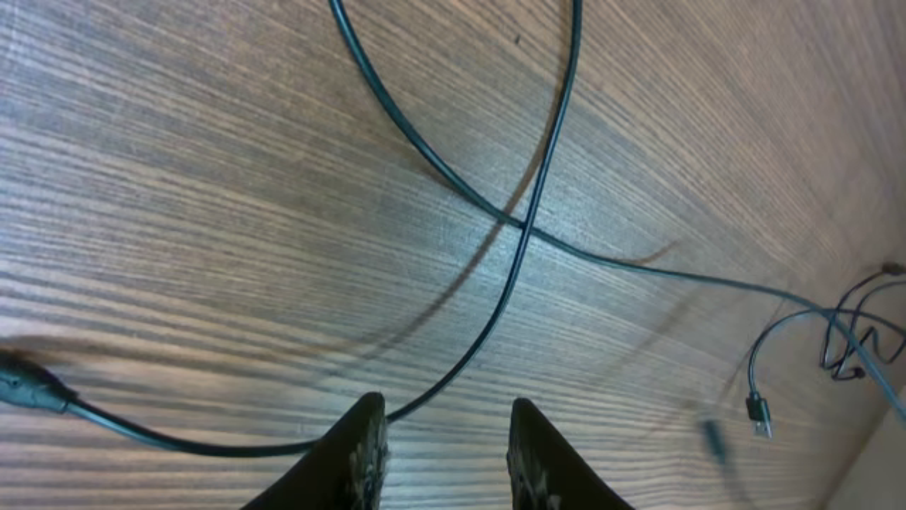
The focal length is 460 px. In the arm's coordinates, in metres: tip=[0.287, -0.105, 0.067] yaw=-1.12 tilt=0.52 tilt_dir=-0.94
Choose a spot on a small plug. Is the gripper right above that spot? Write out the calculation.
Small plug: pixel (33, 388)
Going straight down, the gripper lands at: (335, 277)
Offset right in the picture ~ -0.087 m
Offset up in the picture ~ -0.015 m
Picture right, in the arm's axes = (cos(yaw), sin(yaw)) = (cos(-1.12), sin(-1.12)) = (0.436, -0.900)
Picture up, in the arm's axes = (-sin(yaw), cos(yaw)) = (0.900, 0.436)
Move = offset right * picture right + offset up * picture up = -0.087 * (0.436, -0.900) + (-0.015) * (0.900, 0.436) = (-0.051, 0.072) m
New position = tip + move = (0.287, -0.105) + (-0.051, 0.072) = (0.236, -0.033) m
Distance to move = sqrt((-0.051)**2 + 0.072**2) = 0.088 m
Lined up (within 0.02 m)? 0.088 >= 0.02, so no
